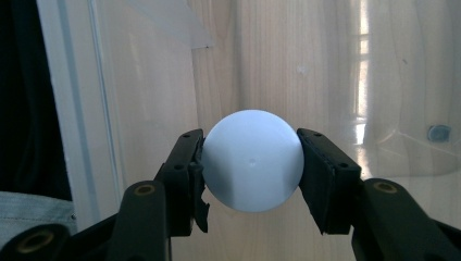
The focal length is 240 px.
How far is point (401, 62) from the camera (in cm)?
14.0
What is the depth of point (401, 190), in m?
0.066
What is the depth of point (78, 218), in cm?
17.9
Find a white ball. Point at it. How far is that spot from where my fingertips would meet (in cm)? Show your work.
Where the fingertips would meet: at (248, 144), depth ≈ 11.2 cm
White ball: at (251, 154), depth ≈ 8.8 cm
Forward = object depth - fingertip depth = 8.8 - 11.2 = -2.4 cm
Right of the fingertips ≈ -0.1 cm
Down from the fingertips ≈ 0.2 cm
Distance = sqrt(forward^2 + right^2 + down^2) = sqrt((-2.4)^2 + (-0.1)^2 + 0.2^2) = 2.4 cm
